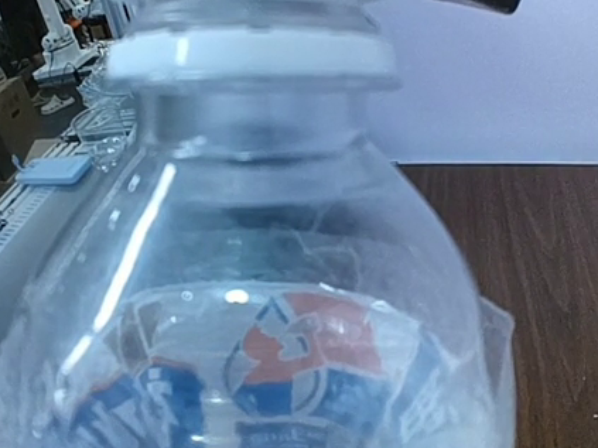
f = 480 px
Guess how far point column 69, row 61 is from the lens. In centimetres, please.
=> 114.8 centimetres
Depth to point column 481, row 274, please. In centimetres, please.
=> 47.2 centimetres
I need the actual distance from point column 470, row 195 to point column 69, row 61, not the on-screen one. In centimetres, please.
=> 109.1 centimetres
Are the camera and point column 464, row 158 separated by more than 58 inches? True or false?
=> false
